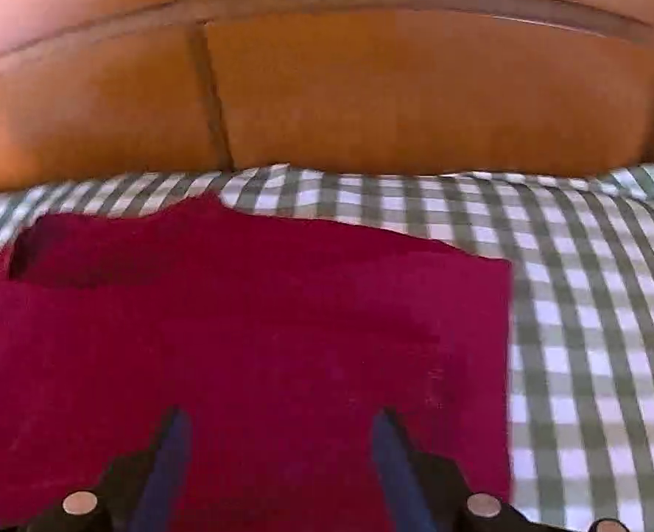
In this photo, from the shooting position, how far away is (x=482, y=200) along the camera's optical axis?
1.003 feet

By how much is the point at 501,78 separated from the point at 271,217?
20.4cm

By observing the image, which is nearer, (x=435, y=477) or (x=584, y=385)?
(x=435, y=477)

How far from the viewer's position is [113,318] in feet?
0.667

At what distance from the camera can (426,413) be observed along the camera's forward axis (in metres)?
0.168

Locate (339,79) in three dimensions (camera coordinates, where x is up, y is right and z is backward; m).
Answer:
(0.141, 0.012, -0.327)

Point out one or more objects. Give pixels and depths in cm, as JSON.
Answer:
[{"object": "dark red garment", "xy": [204, 351], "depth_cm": 18.9}]

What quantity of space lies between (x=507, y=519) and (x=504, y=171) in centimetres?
34.0

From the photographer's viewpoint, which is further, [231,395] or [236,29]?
[236,29]

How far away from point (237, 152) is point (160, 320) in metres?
0.214

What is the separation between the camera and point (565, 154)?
1.121ft

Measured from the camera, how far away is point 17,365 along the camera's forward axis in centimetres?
19.3

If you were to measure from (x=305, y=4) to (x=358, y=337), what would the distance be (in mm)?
240

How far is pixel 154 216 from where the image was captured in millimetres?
284

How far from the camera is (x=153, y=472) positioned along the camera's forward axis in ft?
0.260

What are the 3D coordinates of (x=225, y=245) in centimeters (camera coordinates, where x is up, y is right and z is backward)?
(1.2, -5.6, -24.9)

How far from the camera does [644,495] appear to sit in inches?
6.12

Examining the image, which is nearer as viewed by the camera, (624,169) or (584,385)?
(584,385)
